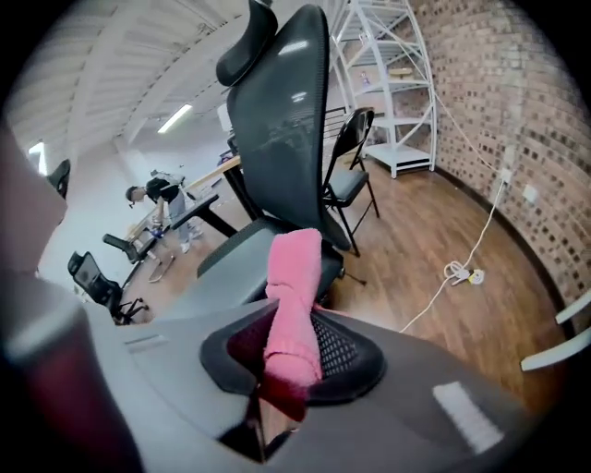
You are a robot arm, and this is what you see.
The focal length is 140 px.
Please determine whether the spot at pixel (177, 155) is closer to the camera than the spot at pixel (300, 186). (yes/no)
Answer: no
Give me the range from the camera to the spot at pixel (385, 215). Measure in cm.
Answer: 99.7 centimetres
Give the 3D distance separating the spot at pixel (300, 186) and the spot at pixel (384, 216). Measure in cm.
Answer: 98.0 centimetres
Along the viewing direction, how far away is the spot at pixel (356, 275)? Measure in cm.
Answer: 74.5 centimetres
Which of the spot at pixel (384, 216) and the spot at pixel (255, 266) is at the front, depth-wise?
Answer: the spot at pixel (255, 266)
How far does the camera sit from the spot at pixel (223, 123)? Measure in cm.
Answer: 75.3 centimetres
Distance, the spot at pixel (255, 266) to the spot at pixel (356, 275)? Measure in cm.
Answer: 58.9 centimetres
